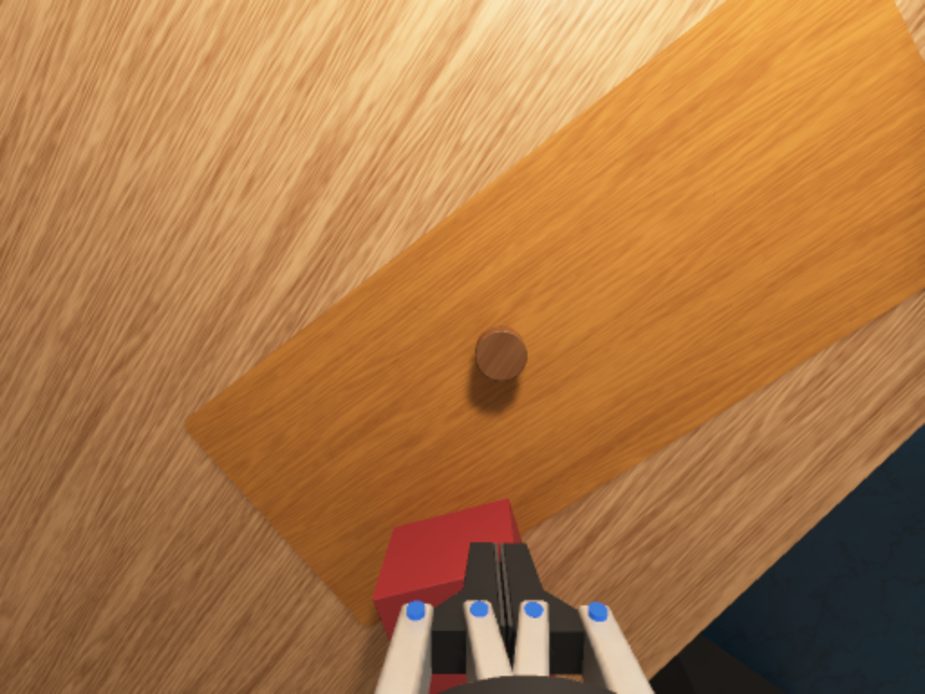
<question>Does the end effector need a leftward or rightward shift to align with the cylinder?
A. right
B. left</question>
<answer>A. right</answer>
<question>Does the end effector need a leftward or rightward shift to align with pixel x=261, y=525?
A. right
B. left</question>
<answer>B. left</answer>
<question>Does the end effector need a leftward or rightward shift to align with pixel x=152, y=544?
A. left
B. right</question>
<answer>A. left</answer>
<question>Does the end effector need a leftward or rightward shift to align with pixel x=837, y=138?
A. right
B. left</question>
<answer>A. right</answer>
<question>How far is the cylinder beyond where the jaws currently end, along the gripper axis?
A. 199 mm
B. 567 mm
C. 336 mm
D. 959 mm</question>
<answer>A. 199 mm</answer>
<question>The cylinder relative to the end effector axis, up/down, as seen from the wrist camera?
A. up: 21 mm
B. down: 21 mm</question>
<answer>A. up: 21 mm</answer>
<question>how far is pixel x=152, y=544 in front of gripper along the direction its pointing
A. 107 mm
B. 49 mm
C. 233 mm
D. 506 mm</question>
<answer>C. 233 mm</answer>
